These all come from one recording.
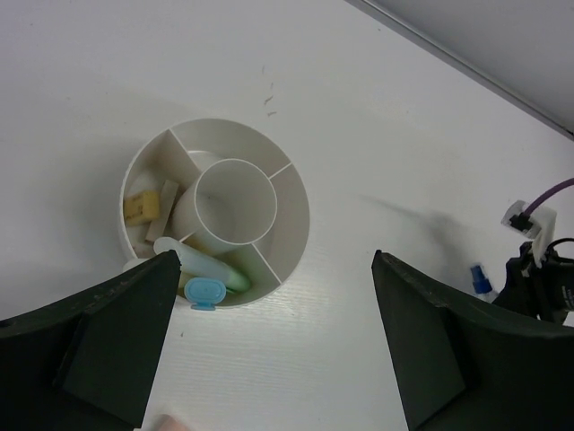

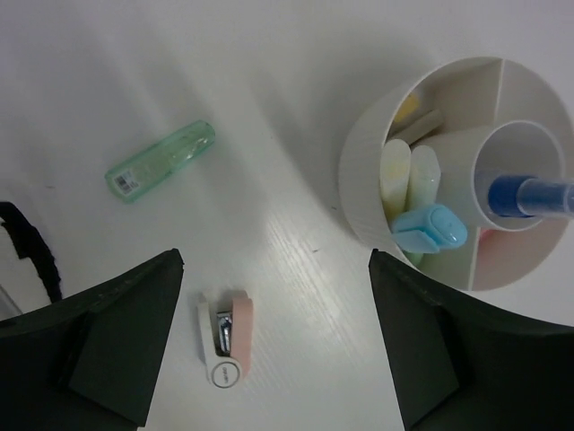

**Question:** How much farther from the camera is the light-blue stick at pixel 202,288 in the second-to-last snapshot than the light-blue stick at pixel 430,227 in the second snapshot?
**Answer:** 42 millimeters

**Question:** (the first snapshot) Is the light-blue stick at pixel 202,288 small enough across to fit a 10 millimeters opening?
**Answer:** no

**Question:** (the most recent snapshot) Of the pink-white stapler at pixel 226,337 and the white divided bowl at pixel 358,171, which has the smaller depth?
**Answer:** the white divided bowl

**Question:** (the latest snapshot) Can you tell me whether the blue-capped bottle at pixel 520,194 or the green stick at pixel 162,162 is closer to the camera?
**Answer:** the blue-capped bottle

